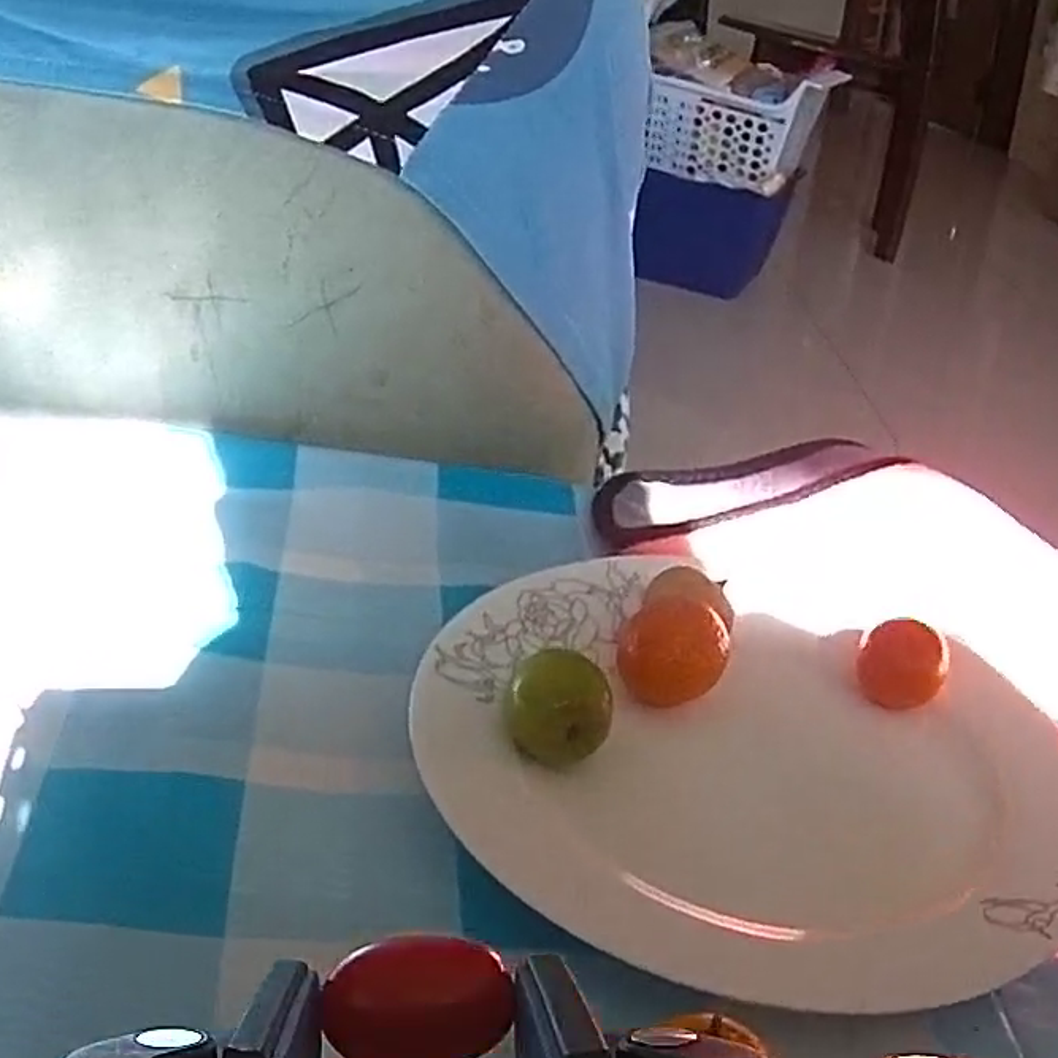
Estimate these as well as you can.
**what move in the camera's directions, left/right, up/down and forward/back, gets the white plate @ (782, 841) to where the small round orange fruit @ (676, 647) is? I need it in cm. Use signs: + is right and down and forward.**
-2.2, -5.3, 3.4

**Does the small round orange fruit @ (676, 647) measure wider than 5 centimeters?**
no

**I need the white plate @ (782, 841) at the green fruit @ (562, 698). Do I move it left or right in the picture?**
left

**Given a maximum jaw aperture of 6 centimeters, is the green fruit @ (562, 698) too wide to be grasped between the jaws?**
no

